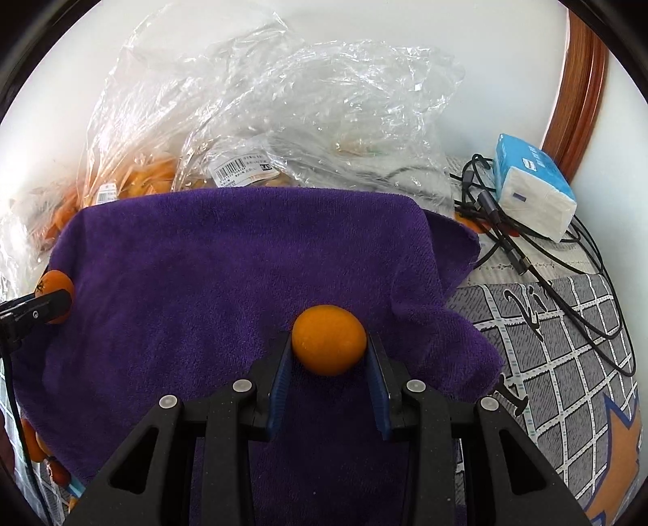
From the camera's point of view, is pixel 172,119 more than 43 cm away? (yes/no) no
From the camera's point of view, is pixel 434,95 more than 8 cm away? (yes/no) yes
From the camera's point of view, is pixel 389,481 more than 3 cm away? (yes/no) yes
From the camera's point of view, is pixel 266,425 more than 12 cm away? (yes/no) no
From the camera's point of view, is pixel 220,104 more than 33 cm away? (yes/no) no
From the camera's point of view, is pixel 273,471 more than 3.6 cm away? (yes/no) yes
